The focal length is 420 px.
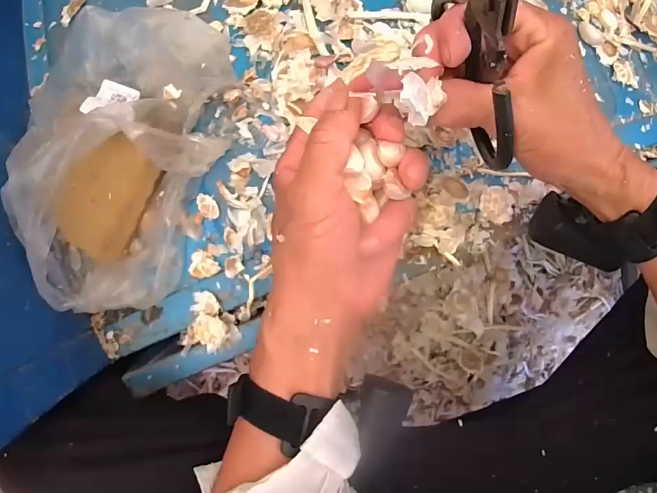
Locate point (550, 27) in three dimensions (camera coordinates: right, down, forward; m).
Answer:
(0.099, -0.105, 0.156)

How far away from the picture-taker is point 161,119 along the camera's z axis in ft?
0.81

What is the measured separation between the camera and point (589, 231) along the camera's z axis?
0.21 meters

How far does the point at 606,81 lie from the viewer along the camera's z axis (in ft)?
0.96

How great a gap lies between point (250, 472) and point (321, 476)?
0.04 meters

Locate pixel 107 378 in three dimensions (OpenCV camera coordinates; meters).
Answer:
(-0.166, 0.092, 0.270)

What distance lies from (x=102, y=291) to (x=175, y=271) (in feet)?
0.18

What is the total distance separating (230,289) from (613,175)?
0.24m

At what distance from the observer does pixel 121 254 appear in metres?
0.27

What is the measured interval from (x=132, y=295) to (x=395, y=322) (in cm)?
30.4

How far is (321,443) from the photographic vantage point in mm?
196

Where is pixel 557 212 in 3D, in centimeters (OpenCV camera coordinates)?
(14.3, -2.4, 23.5)

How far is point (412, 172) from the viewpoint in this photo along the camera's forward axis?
199 millimetres

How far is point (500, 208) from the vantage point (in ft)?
0.93

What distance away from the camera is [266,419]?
0.674 ft

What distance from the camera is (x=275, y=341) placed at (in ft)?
0.69

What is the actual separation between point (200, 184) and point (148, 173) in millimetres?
39

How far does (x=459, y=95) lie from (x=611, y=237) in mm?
121
